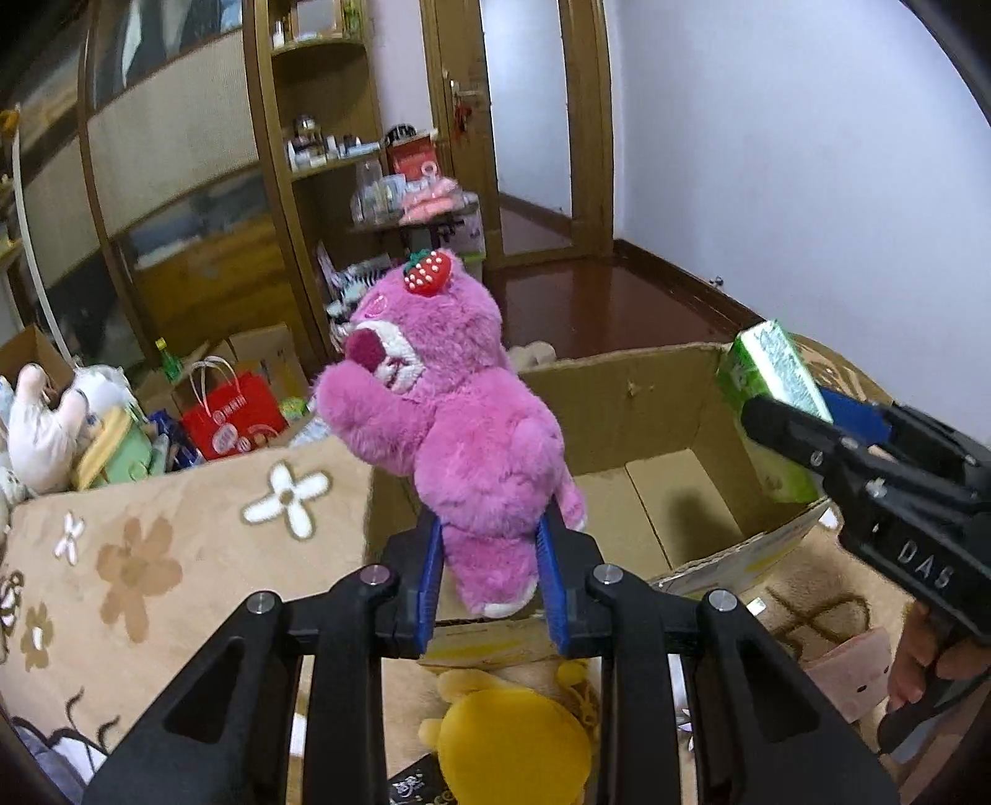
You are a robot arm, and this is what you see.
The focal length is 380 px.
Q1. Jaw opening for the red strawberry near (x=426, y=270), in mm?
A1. 15 millimeters

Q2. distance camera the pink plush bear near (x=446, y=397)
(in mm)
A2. 105 millimeters

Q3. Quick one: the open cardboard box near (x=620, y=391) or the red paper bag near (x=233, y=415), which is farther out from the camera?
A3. The red paper bag

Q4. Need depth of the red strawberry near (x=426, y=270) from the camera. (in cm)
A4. 10.2 centimeters

